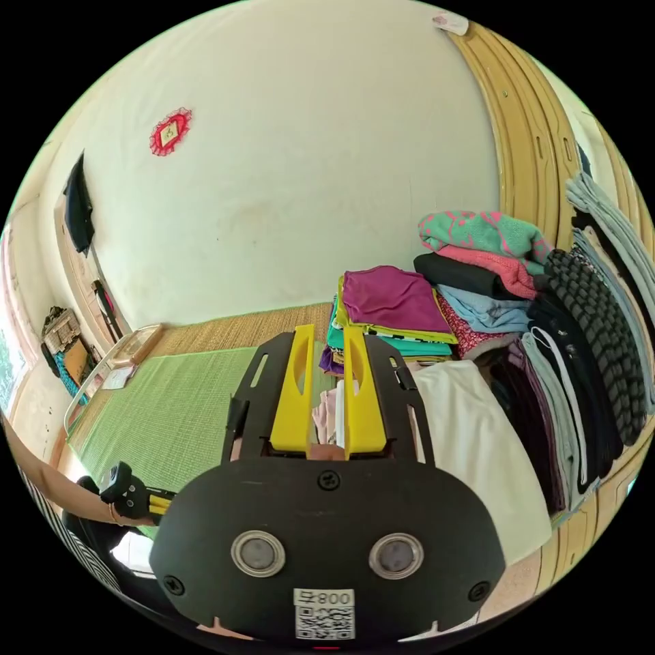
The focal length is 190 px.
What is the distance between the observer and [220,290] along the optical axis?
0.933 metres

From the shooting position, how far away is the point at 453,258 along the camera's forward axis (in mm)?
491

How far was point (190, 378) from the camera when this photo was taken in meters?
0.664

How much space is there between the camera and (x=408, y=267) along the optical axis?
80.1 centimetres

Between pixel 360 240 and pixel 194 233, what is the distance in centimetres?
80.3

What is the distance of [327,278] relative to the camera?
88.2 centimetres

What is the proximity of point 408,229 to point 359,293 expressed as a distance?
439 mm

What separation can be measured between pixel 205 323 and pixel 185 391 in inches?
20.10

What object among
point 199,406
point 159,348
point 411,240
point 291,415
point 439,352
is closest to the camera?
point 291,415

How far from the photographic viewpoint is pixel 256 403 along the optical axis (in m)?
0.071

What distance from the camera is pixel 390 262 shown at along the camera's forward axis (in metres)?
0.800

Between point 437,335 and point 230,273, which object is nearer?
point 437,335

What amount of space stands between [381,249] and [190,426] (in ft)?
3.271

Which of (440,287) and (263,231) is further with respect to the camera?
(263,231)

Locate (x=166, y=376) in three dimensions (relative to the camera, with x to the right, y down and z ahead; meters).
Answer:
(-0.741, 0.206, 0.688)

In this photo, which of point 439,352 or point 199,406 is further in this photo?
point 199,406

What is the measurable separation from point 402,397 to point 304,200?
822 millimetres

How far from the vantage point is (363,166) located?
559 millimetres

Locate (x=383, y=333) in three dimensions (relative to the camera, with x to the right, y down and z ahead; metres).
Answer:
(0.130, 0.002, 0.429)

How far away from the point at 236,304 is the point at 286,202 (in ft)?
1.951

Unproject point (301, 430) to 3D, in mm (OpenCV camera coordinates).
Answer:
(-9, 35, 63)

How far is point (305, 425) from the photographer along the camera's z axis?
0.065m

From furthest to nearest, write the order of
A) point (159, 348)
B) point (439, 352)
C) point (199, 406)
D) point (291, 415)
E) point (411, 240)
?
point (159, 348) → point (411, 240) → point (199, 406) → point (439, 352) → point (291, 415)
